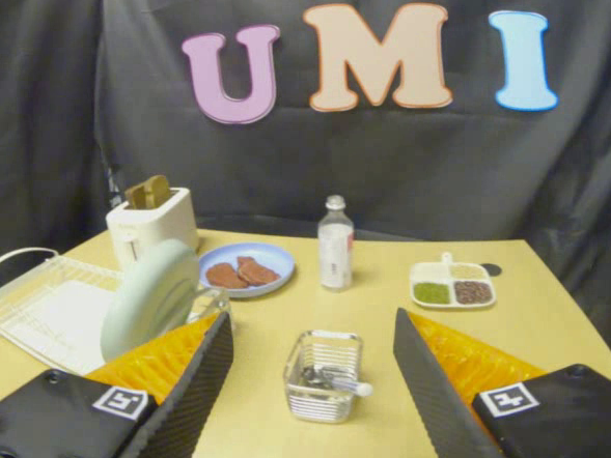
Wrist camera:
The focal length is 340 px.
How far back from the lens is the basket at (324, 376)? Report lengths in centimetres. 38.4cm
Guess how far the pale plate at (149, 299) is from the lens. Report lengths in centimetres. 29.5cm
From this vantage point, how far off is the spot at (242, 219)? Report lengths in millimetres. 1040mm
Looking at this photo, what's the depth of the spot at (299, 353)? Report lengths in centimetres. 36.2cm
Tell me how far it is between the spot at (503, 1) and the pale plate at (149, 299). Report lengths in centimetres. 97.4cm
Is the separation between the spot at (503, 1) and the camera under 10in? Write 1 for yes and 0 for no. 0
